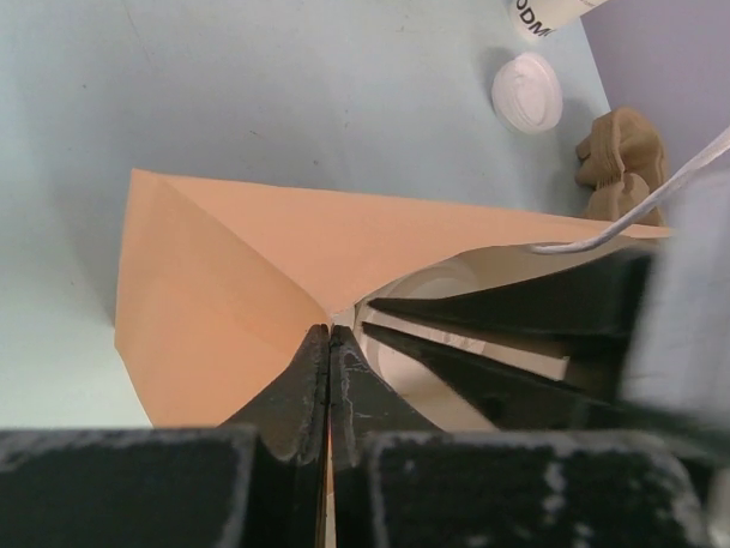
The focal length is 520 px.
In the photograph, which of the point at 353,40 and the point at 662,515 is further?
the point at 353,40

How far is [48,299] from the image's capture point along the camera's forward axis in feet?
1.08

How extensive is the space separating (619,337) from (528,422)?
1.39 inches

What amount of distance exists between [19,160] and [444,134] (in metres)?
0.40

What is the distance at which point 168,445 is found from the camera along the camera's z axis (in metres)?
0.03

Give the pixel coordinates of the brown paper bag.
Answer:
[219, 263]

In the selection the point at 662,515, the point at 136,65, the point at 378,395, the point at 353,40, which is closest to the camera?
the point at 662,515

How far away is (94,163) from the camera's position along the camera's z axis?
36.2 centimetres

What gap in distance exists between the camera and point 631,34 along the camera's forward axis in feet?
2.63

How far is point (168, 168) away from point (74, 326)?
13.7 cm

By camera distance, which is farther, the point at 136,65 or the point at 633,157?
the point at 633,157

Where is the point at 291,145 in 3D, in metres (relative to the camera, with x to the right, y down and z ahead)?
(-0.066, -0.115, 0.459)

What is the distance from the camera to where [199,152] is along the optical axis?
0.41 meters

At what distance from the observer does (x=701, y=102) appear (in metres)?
0.74

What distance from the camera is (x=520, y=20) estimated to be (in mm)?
681

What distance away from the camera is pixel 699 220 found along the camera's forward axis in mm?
70

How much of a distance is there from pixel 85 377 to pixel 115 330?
3.6cm

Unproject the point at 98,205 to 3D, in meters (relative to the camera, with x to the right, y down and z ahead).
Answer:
(-0.191, -0.049, 0.358)
